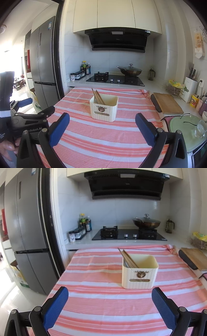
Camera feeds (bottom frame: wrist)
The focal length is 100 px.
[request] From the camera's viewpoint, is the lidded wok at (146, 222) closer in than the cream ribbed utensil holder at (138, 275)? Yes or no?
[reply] no
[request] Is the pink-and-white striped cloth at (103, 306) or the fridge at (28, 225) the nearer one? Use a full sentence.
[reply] In this photo, of the pink-and-white striped cloth at (103, 306) and the fridge at (28, 225), the one closer to the camera is the pink-and-white striped cloth.
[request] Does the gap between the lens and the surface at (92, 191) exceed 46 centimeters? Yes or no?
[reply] yes
